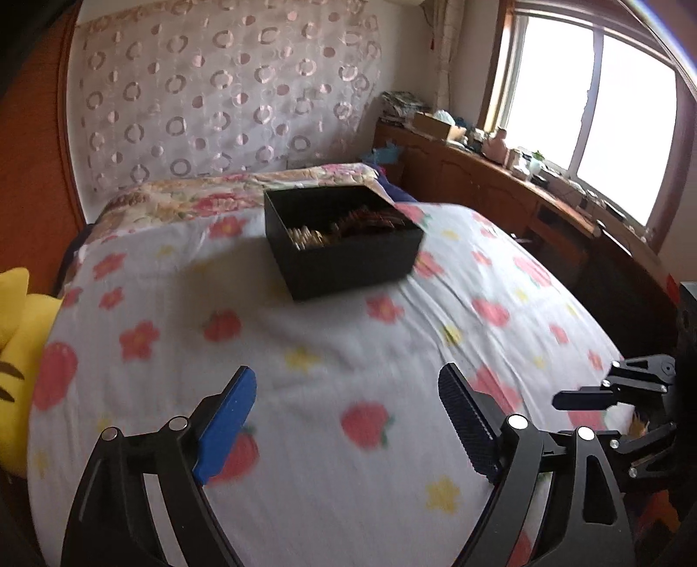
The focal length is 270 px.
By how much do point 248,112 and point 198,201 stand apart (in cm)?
107.5

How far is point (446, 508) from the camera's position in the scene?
118mm

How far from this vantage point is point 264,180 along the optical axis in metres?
1.135

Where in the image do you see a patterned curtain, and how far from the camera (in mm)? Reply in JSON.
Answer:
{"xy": [218, 87], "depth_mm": 1239}

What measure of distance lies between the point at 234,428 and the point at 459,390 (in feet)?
0.280

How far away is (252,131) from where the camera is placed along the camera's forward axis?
1595mm

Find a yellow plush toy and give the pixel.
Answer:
(18, 349)

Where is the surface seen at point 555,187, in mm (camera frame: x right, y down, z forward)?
(1260, -661, 1161)

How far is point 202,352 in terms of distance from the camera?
0.179m

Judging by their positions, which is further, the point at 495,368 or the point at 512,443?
the point at 495,368

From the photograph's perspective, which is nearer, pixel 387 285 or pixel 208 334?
pixel 208 334

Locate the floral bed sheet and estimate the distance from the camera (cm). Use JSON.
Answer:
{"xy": [305, 349], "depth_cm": 19.7}

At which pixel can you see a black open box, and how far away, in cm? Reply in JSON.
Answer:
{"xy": [344, 242], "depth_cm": 20.8}

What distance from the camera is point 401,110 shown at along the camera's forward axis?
5.663 ft

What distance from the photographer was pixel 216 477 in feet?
0.384

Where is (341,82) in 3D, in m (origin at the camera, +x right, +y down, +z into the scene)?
(-0.048, -1.626, 1.559)

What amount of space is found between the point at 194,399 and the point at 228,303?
93mm

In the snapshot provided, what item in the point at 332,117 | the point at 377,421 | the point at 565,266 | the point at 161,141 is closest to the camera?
the point at 377,421

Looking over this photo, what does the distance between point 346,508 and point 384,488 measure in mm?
26

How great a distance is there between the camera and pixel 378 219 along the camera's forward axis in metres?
0.269

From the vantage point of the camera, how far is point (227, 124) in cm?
146.9
